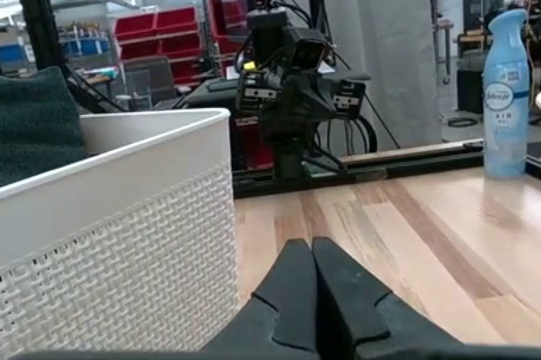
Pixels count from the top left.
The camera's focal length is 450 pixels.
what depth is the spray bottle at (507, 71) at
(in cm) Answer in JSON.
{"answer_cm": 64.3}
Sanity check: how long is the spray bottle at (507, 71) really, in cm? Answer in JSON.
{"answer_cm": 24.3}
